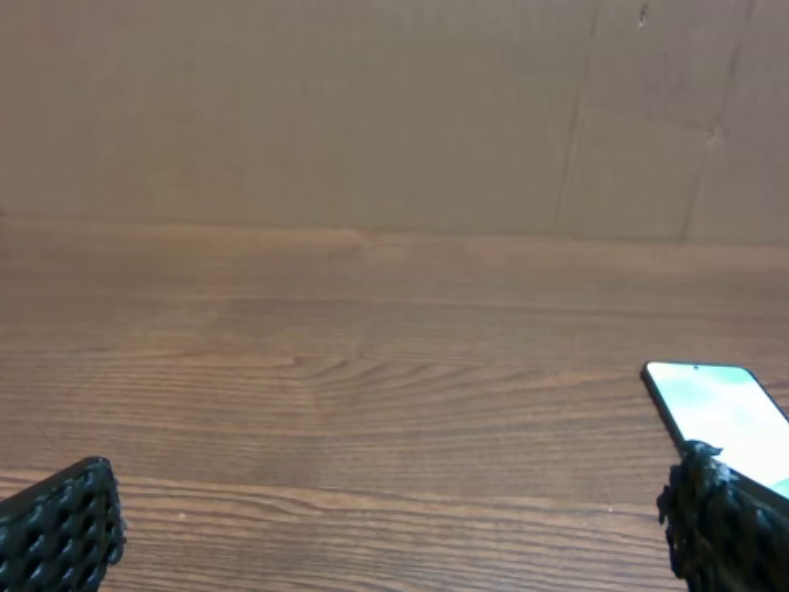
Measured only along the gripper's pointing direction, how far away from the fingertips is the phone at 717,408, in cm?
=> 21.0 centimeters
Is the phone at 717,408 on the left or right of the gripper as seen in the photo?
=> right
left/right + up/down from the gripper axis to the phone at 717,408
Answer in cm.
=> 22.3 centimeters right / 14.6 centimeters down
